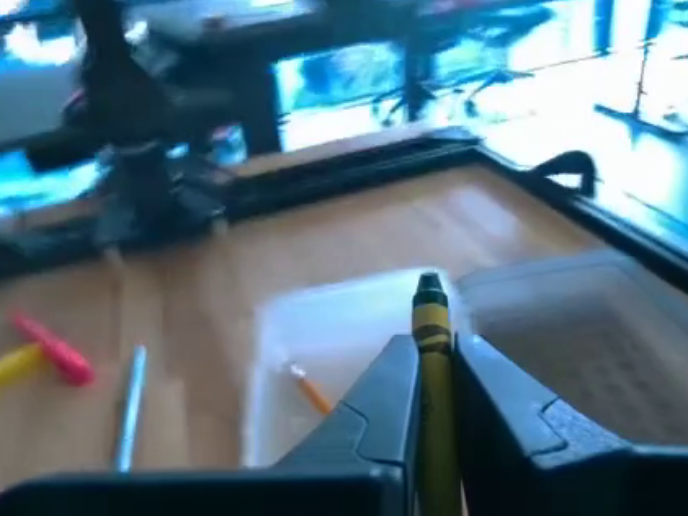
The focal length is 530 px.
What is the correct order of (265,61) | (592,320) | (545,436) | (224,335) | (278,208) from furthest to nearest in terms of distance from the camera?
(265,61), (278,208), (224,335), (592,320), (545,436)

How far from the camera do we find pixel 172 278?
49.3 centimetres

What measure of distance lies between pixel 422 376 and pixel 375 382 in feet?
0.051

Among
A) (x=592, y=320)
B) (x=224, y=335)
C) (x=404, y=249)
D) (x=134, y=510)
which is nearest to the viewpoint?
(x=134, y=510)

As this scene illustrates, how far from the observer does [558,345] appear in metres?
0.351

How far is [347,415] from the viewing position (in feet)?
0.229

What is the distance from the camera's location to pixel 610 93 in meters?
3.302

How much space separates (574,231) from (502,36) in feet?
10.420

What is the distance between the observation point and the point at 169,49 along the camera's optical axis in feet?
2.518

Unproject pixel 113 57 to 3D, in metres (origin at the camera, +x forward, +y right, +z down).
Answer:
(0.456, -0.193, -0.168)

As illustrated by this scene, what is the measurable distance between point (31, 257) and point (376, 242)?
333 millimetres

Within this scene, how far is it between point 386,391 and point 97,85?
18.45 inches

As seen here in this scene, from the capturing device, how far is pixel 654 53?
10.766ft

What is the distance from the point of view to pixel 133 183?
52.6 centimetres

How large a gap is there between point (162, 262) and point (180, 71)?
380mm

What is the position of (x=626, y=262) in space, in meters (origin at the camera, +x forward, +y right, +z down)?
(0.424, 0.236, 0.003)

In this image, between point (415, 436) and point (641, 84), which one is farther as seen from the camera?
point (641, 84)

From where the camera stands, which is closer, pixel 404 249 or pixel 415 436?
pixel 415 436

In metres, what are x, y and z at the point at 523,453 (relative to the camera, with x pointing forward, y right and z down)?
(0.058, 0.020, 0.022)

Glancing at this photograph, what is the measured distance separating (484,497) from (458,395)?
0.055ft

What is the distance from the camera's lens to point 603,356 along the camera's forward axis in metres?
0.336

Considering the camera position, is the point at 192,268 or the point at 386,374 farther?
the point at 192,268

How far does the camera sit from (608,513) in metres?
0.039
